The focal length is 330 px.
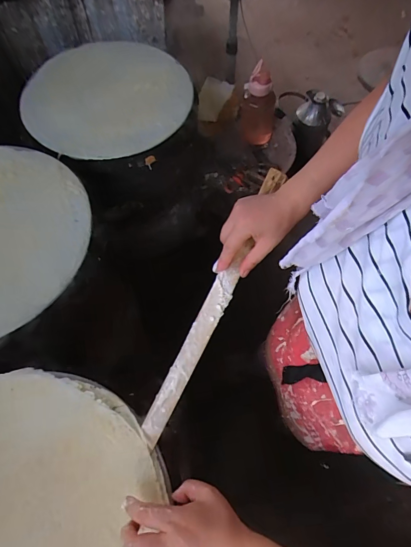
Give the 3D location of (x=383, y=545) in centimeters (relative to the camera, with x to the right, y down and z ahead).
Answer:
(45.0, 69.0, 83.2)

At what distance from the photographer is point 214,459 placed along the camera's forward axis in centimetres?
97.7

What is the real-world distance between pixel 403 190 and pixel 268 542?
1.135 feet

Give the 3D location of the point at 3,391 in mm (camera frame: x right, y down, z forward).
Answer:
(-264, 154, 428)

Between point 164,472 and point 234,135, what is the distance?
102.1 cm

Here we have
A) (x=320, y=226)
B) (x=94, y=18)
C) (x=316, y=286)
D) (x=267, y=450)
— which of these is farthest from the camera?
(x=267, y=450)

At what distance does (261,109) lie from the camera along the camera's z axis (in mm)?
1055

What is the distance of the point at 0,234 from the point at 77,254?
135 mm

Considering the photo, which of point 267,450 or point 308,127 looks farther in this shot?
point 308,127

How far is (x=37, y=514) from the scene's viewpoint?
15.01 inches

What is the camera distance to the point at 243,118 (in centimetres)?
109.2

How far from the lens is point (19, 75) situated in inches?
34.57

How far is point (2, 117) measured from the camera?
820mm

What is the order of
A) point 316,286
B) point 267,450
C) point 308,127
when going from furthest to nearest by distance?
point 308,127
point 267,450
point 316,286

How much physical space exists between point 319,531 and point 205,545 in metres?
0.76

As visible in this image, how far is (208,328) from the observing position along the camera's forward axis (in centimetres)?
44.0

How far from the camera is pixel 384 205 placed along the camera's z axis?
22.8 centimetres

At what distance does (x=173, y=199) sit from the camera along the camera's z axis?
2.777 ft

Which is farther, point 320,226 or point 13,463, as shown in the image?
point 13,463

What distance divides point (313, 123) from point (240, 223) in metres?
1.17

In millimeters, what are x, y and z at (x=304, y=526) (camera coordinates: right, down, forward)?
(267, 683, 886)

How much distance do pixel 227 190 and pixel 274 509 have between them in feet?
3.06

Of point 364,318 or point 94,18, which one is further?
point 94,18
